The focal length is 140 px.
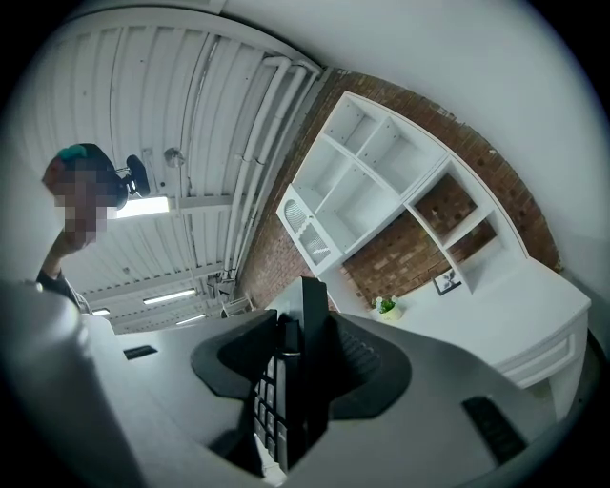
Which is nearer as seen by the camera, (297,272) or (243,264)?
(297,272)

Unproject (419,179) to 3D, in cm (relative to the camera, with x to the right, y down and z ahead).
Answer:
(47.0, -25.2, 47.0)

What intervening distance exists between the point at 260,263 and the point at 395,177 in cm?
228.1

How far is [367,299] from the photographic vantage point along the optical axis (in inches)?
42.12

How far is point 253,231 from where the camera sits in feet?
7.870

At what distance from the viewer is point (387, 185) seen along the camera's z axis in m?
0.575

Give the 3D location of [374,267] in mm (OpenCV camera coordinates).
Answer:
(515, 196, 1000)

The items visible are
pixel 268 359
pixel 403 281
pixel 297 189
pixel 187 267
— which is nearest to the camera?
pixel 268 359

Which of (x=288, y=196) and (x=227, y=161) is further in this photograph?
(x=227, y=161)

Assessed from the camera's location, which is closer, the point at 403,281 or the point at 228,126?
the point at 403,281

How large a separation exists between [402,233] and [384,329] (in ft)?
3.126

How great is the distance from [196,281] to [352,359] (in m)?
4.462

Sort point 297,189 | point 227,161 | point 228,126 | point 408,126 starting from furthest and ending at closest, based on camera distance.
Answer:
point 227,161
point 228,126
point 297,189
point 408,126

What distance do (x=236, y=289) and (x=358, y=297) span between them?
3.906m

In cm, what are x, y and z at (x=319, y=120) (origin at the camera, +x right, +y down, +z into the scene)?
(13.8, -112.3, 110.3)

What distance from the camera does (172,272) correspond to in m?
2.487

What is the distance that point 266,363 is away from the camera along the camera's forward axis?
8.6cm

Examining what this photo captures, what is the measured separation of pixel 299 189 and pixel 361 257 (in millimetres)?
711

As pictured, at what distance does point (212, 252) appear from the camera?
9.184ft

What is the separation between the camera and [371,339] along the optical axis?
64 millimetres

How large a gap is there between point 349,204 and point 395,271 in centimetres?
57.1

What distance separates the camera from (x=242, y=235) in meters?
2.276

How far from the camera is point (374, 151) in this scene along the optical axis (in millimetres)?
666
